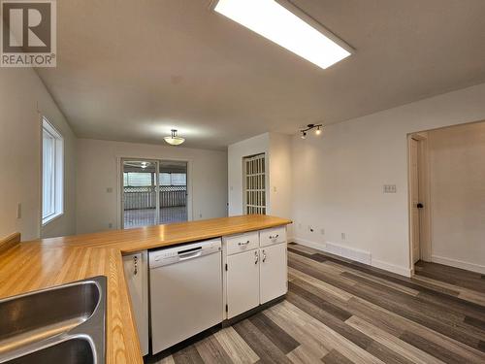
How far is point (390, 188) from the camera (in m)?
3.084
